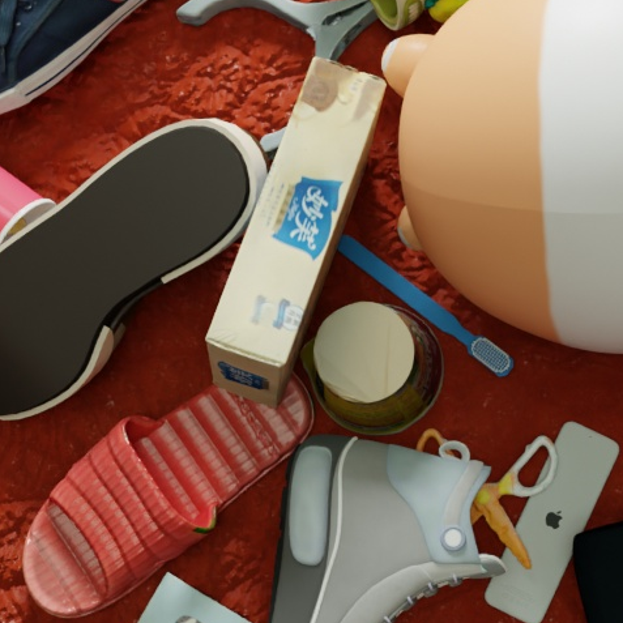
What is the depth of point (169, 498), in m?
0.838
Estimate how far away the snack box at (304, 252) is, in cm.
82.6
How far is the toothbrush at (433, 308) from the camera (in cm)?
90.1
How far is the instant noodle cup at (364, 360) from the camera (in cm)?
84.6
